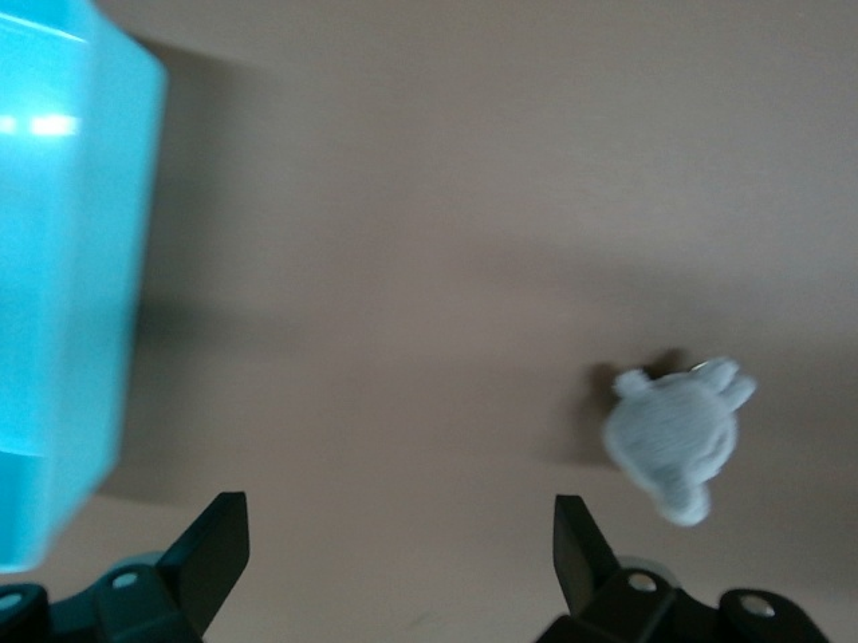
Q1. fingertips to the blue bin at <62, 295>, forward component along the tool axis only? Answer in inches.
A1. 4.2 in.

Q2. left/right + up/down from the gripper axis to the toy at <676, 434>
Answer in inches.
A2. It's 7.1 in right and 1.2 in down in the gripper's frame.

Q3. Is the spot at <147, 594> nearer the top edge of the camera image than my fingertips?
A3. No.

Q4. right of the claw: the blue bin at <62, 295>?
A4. No

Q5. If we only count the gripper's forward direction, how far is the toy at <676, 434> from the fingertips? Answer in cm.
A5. 19.4 cm or so.

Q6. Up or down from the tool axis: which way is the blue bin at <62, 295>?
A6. It's up.

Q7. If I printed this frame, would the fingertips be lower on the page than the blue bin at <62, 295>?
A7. Yes.

